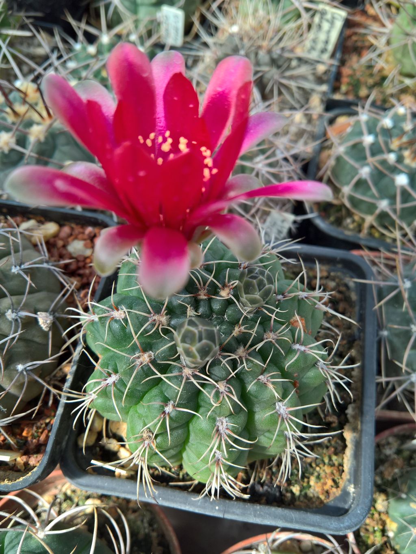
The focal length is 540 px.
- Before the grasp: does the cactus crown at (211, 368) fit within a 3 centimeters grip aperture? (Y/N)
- N
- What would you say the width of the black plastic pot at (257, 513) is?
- The black plastic pot at (257, 513) is approximately 8.5 centimeters in width.
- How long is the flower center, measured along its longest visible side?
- At its longest, the flower center measures roughly 1.7 centimeters.
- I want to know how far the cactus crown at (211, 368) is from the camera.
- The cactus crown at (211, 368) is at a depth of 12.1 centimeters.
